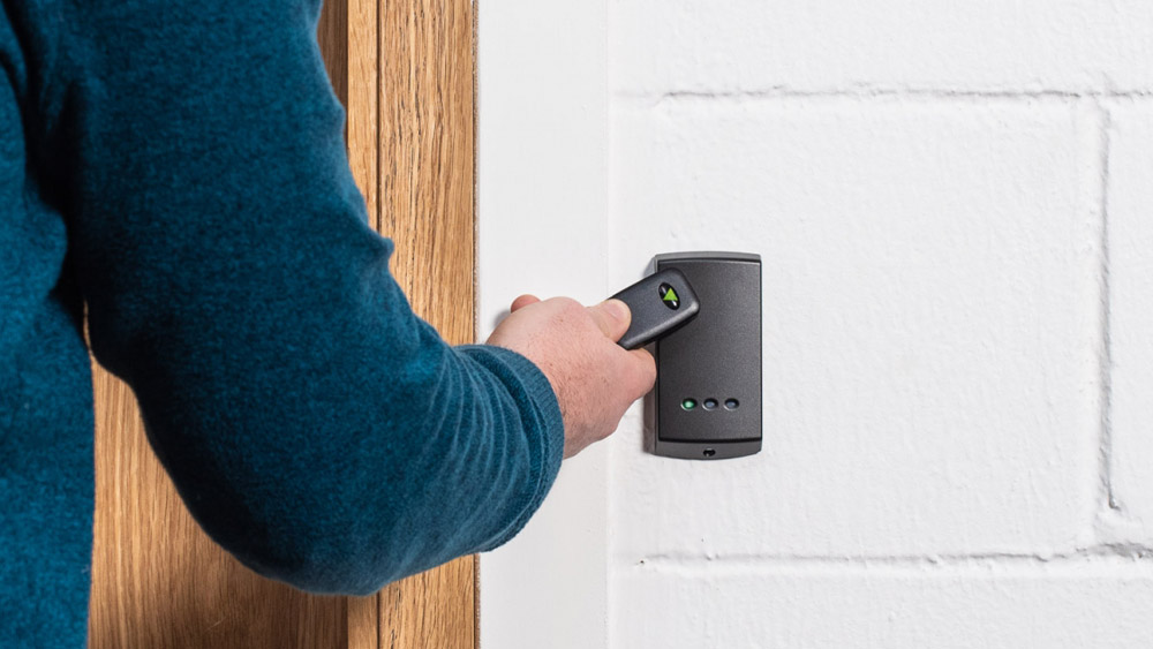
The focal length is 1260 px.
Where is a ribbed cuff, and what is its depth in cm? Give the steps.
Position in the image: (534, 421)
Edge pixels: (513, 352), (527, 522)
Size in the image = sqrt((527 - 513)^2 + (522 - 352)^2) = 171 px
Real size ≈ 6.7 cm
Depth = focal length * real size / size in the image = 1260 * 6.7 / 171 = 49.4 cm
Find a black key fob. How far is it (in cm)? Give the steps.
Position in the image: (657, 307)
Edge pixels: (617, 342), (687, 280)
Size in the image = sqrt((687 - 617)^2 + (342 - 280)^2) = 94 px
Real size ≈ 4.6 cm
Depth = focal length * real size / size in the image = 1260 * 4.6 / 94 = 61.7 cm
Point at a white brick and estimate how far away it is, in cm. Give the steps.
Position in the image: (881, 325)
Edge pixels: (784, 104), (978, 551)
Size in the image = sqrt((978 - 784)^2 + (551 - 104)^2) = 487 px
Real size ≈ 25.4 cm
Depth = focal length * real size / size in the image = 1260 * 25.4 / 487 = 65.7 cm
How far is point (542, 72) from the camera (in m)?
0.637
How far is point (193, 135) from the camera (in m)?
0.381
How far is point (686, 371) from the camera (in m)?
0.640
